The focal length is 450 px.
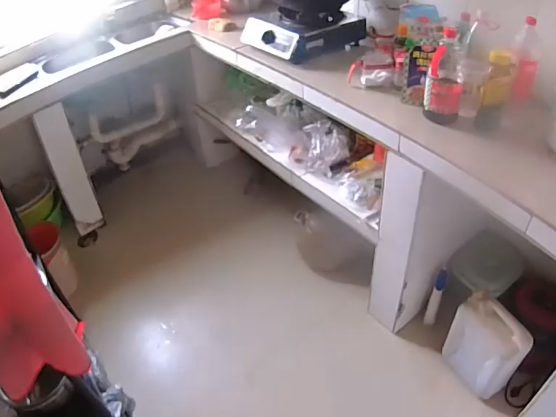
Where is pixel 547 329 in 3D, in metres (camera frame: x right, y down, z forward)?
(0.912, 0.401, 1.288)

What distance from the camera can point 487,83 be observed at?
1.071 meters

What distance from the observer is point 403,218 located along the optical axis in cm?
126.0

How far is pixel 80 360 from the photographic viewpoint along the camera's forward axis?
0.782m

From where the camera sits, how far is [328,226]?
5.747 ft

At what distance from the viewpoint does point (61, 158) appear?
6.014 ft

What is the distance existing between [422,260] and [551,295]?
0.458 metres

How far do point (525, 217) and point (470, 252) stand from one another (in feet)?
2.036

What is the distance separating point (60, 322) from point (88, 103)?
1.530 meters

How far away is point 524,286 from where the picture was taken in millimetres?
1349

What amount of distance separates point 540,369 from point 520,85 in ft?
3.384

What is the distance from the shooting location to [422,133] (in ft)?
3.818

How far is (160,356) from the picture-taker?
5.300 feet

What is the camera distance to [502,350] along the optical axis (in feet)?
3.807

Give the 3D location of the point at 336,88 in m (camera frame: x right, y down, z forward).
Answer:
(0.174, -0.371, 1.341)

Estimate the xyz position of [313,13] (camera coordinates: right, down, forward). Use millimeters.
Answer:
(116, -697, 1494)

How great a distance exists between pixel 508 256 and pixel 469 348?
0.366 m
